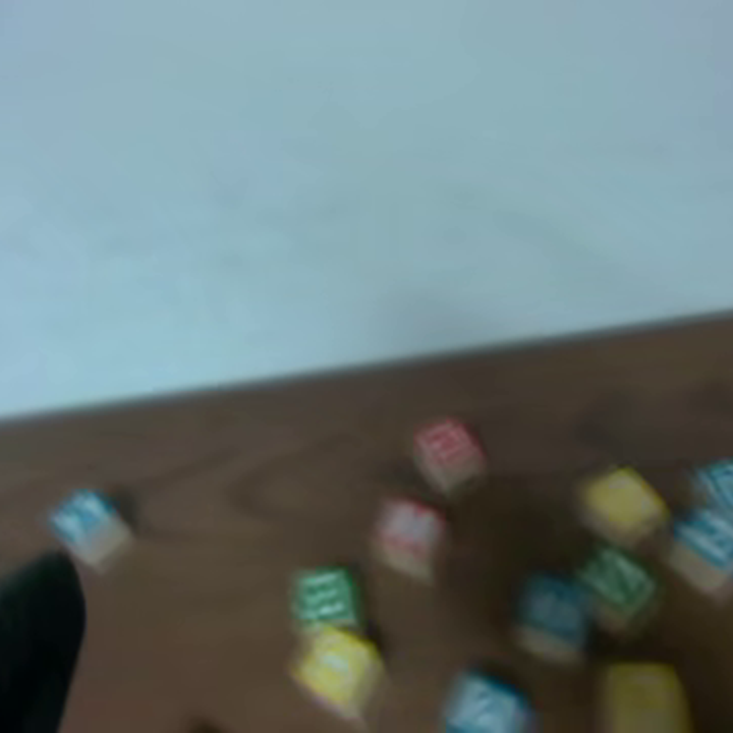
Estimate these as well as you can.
Does the green-edged block @ 324,603 sit on the left-hand side of the gripper in this picture? (Y/N)

Y

How deep is the green-edged block @ 324,603 relative to the fingertips, in the gripper's pointing direction? [inches]

7.9

